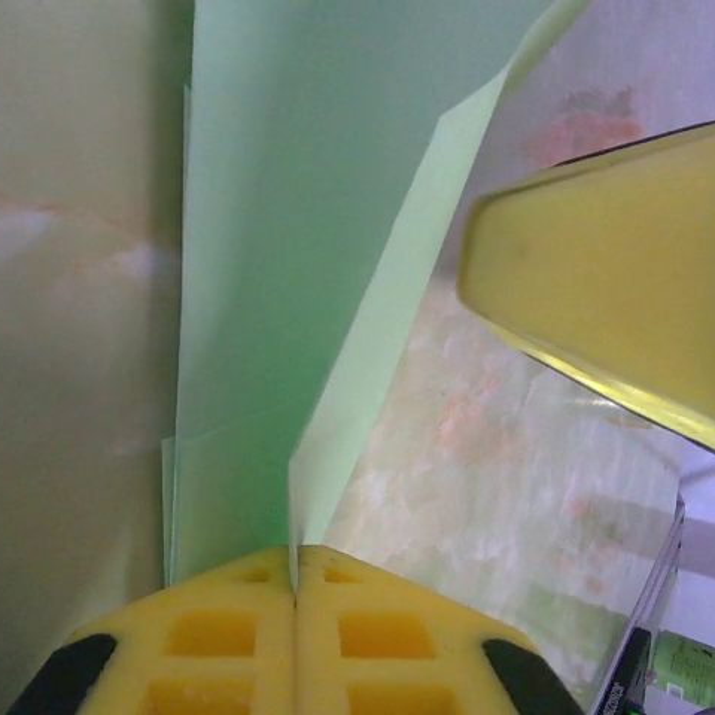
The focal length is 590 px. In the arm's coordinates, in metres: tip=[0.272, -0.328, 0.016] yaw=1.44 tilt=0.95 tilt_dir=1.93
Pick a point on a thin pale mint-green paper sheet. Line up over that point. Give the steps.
Thin pale mint-green paper sheet: at (321, 100)
Going straight down, the gripper lands at: (295, 540)
Gap right in the picture ~ -0.002 m
Gap up in the picture ~ 0.066 m
Picture right, in the arm's axes = (cos(yaw), sin(yaw)) = (cos(1.44), sin(1.44)) = (0.130, 0.991)
Picture up, in the arm's axes = (-sin(yaw), cos(yaw)) = (-0.991, 0.130)
Move = gap right * picture right + gap up * picture up = -0.002 * (0.130, 0.991) + 0.066 * (-0.991, 0.130) = (-0.066, 0.007) m
Goal = tip + move = (0.272, -0.328) + (-0.066, 0.007) = (0.206, -0.321) m
Distance to move = sqrt((-0.066)**2 + 0.007**2) = 0.066 m
Lined up before moving (within 0.02 m)? 0.066 >= 0.02, so no
